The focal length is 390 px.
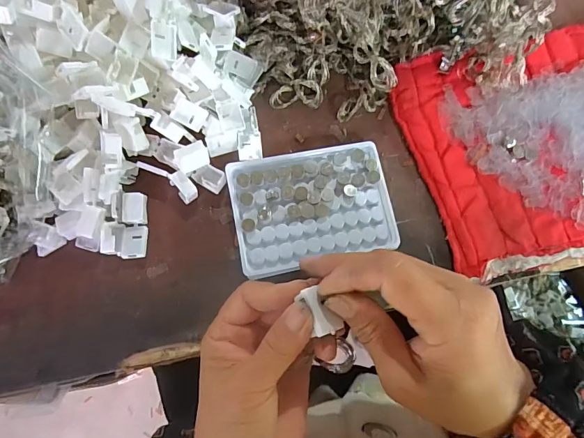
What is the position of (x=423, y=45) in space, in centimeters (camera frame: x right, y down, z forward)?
(12.1, -16.0, 36.1)

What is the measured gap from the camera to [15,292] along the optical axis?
31.8 centimetres

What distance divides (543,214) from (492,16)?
17.3cm

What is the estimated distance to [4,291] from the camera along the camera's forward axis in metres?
0.318

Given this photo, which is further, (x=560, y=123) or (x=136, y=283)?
(x=560, y=123)

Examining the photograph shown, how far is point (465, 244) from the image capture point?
0.333 metres

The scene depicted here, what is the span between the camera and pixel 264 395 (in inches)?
8.37

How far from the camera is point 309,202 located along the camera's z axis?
1.066 ft

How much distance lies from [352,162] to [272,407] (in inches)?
8.00

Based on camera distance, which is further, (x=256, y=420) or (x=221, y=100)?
(x=221, y=100)

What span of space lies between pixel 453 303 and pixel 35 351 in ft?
1.038

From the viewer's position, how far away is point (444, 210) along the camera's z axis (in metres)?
0.343

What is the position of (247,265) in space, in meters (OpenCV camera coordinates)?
(-0.036, 0.037, 0.317)

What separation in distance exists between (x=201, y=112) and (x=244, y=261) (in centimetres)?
13.0

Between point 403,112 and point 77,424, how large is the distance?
102.0cm

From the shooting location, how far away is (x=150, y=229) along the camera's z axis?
33.3 cm

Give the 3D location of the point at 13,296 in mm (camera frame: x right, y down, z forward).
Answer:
(-226, 63, 318)

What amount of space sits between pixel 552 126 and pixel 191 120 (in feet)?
1.059

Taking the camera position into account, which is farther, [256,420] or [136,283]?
[136,283]

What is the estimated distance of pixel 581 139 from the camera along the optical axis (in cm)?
35.1

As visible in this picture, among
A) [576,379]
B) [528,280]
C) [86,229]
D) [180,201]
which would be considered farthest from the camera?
[528,280]

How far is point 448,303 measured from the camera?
7.16 inches

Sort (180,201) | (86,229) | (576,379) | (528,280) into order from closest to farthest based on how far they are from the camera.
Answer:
1. (576,379)
2. (86,229)
3. (180,201)
4. (528,280)
